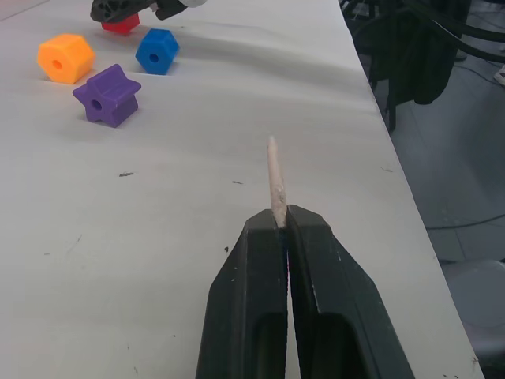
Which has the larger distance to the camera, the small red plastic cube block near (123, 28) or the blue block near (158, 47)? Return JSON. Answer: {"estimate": "small red plastic cube block"}
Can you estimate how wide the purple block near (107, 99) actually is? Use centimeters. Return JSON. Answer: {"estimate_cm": 3.8}
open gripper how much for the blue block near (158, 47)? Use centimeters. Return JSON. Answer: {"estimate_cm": 2.8}
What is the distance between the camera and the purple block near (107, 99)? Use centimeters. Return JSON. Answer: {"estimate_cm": 19.6}
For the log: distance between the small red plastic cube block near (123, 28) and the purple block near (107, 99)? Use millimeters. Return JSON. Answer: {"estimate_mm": 158}
